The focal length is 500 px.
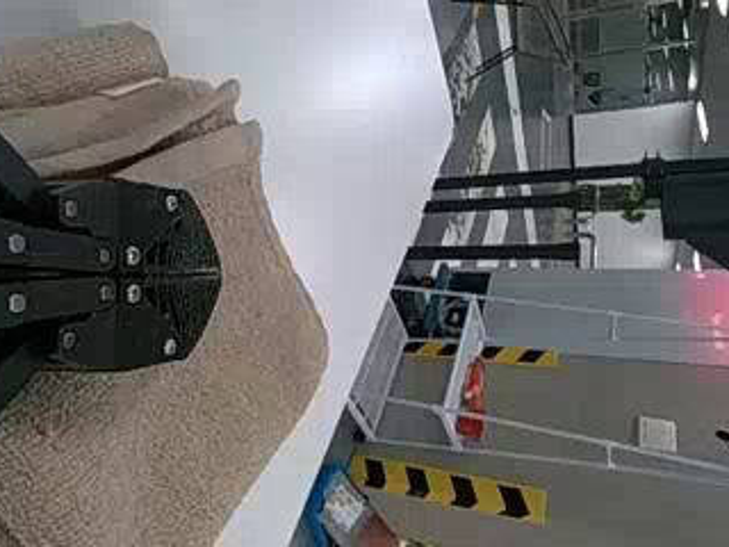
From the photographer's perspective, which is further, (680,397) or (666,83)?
(666,83)

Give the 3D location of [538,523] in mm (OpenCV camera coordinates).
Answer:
(638, 912, 1775)

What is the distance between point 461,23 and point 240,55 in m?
3.580

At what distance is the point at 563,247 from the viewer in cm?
191.9

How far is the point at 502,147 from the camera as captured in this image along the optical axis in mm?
4686

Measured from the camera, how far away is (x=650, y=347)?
1.986 metres

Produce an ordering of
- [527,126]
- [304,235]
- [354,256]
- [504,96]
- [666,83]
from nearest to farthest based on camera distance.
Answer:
[304,235]
[354,256]
[504,96]
[527,126]
[666,83]

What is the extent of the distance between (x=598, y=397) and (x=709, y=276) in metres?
0.815

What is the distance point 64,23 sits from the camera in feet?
0.671

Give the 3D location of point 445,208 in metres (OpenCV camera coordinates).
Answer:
(0.381, -0.305, 2.308)

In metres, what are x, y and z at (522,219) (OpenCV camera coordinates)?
(1.922, -0.650, 5.916)

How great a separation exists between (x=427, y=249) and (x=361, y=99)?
175.1 cm

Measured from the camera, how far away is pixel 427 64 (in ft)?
1.836

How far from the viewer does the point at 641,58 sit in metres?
7.222

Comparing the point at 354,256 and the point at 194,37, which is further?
the point at 354,256

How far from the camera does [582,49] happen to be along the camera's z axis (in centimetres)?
749.3

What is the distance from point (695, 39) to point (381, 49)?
8632mm

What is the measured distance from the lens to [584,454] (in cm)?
178.7

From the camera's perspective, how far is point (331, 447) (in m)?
1.980

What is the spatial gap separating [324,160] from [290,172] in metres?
0.047

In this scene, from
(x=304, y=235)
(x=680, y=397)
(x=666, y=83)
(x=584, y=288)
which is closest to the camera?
(x=304, y=235)

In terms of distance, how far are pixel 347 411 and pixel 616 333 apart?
3.921 ft

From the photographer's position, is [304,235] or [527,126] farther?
[527,126]
